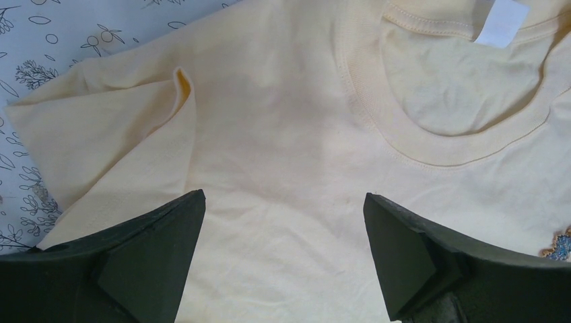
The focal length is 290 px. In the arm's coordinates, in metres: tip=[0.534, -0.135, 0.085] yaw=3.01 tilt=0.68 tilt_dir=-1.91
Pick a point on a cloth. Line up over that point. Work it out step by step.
Cloth: pixel (258, 110)
Where the gripper would land: (268, 170)
Error right in the image: about -0.006 m
Error up in the image: about 0.045 m
Image right, in the arm's axes = (cos(yaw), sin(yaw)) = (cos(3.01), sin(3.01)) = (-0.991, 0.131)
Image up, in the arm's axes = (-sin(yaw), cos(yaw)) = (-0.131, -0.991)
Move = error right * image right + error up * image up = -0.006 * (-0.991, 0.131) + 0.045 * (-0.131, -0.991) = (0.000, -0.045) m
Goal = tip + move = (0.534, -0.135) + (0.000, -0.045) = (0.534, -0.180) m
Length of the move = sqrt(0.000^2 + (-0.045)^2) = 0.045 m
Lined up already (within 0.02 m)? 0.045 >= 0.02, so no
